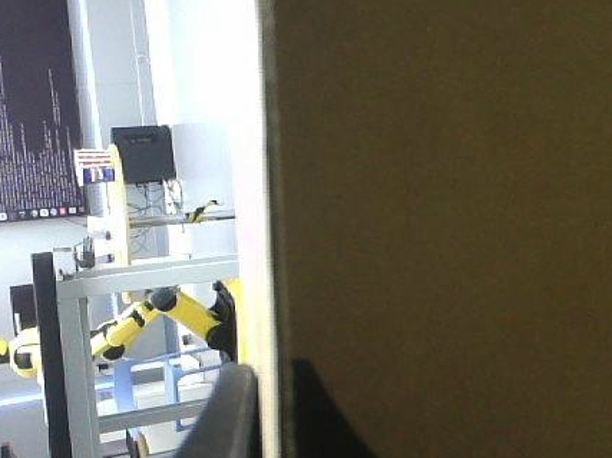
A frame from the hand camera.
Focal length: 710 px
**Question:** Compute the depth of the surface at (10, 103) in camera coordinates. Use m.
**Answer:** Maybe 4.608m.

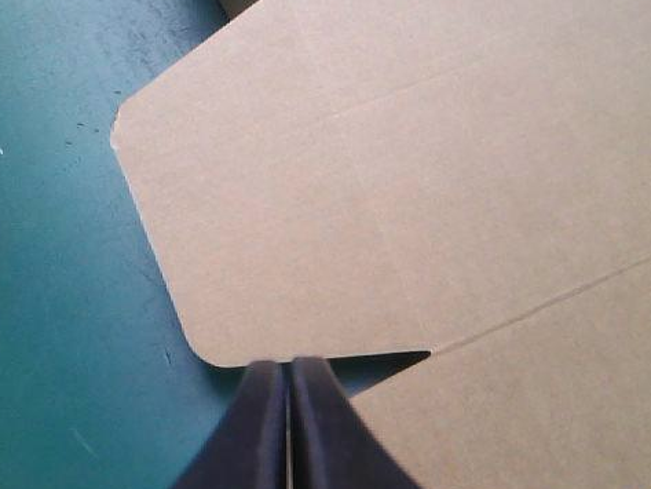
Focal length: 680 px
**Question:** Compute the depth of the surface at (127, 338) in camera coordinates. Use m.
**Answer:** Maybe 0.347m.

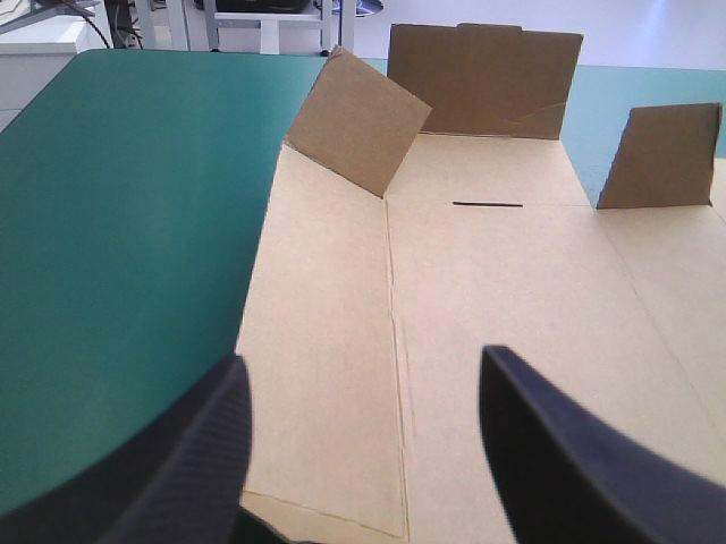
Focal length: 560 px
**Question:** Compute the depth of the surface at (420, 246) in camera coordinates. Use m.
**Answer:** Maybe 0.442m.

